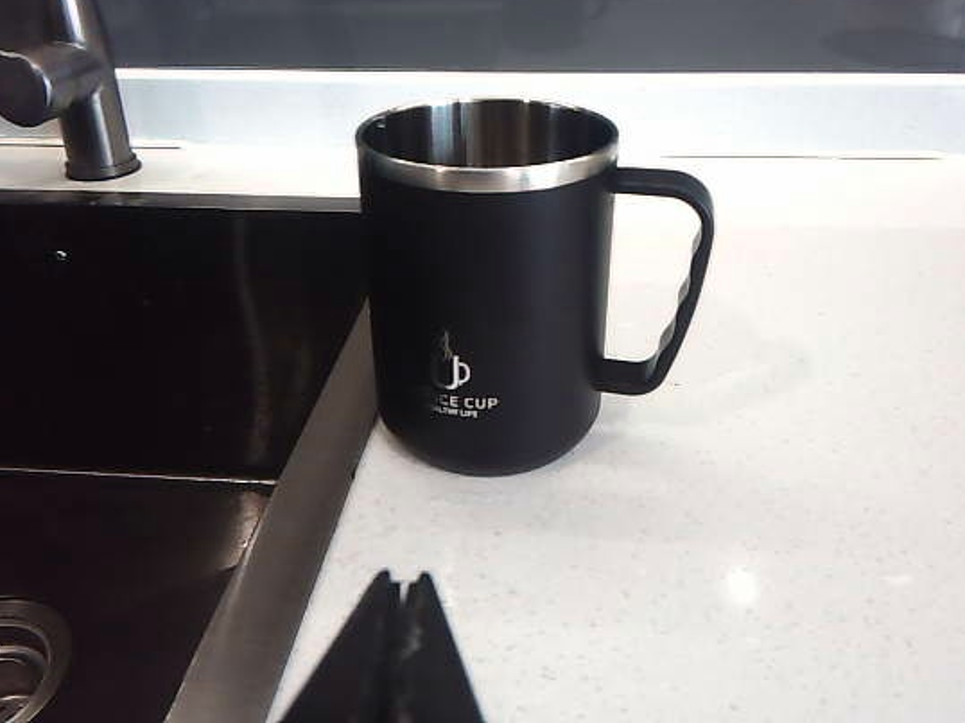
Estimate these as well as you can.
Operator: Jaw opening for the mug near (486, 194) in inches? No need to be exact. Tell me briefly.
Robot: Best guess: 4 in.
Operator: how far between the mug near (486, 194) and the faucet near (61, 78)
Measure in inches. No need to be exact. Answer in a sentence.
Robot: It comes to 16 in.
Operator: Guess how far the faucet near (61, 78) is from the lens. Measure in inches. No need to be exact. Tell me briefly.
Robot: Depth: 20 in.
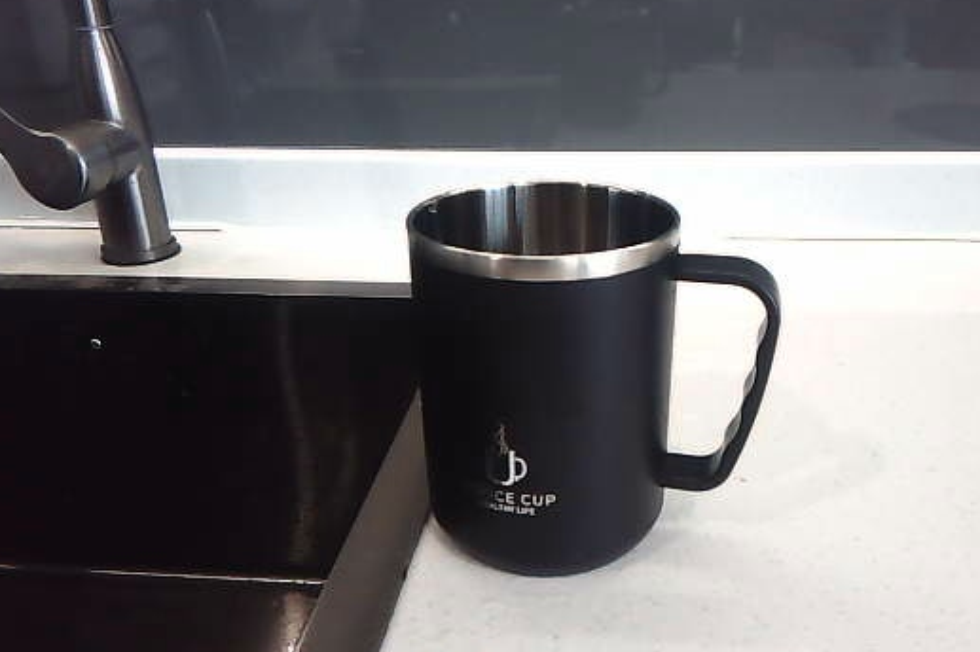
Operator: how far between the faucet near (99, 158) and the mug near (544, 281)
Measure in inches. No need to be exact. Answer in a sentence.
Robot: It comes to 16 in.
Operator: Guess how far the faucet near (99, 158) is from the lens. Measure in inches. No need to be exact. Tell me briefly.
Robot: Depth: 20 in.
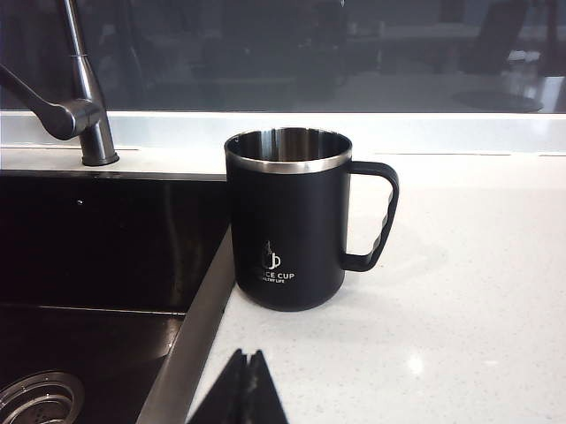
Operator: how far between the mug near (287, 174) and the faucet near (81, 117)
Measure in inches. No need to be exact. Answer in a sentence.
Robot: It comes to 16 in.
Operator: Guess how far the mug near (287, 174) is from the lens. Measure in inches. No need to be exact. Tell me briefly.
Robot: Depth: 9 in.
